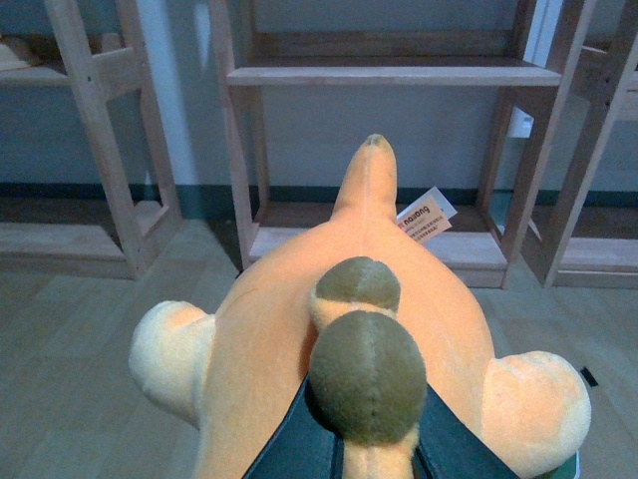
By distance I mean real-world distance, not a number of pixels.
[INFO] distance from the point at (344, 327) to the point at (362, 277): 1.8 cm
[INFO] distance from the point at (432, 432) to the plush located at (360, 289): 3.2 cm
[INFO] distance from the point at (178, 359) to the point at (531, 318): 88.7 cm
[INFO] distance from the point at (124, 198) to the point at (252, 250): 33.3 cm
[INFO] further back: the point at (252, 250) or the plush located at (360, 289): the point at (252, 250)
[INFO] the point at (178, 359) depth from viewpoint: 16.2 cm
